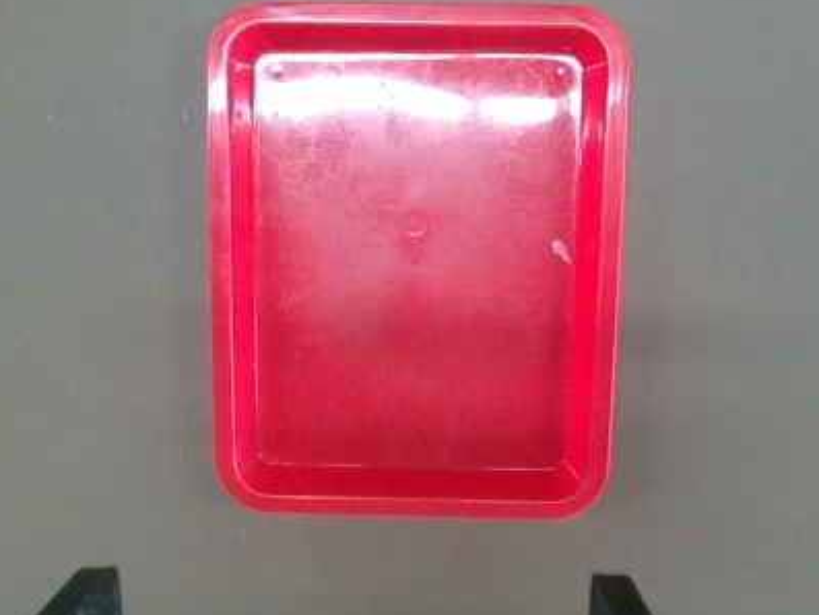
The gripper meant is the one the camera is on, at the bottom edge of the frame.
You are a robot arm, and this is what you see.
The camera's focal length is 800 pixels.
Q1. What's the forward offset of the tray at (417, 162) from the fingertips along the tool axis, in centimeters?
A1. 38 centimeters

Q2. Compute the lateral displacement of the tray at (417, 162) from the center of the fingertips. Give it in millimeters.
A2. 16 millimeters to the right

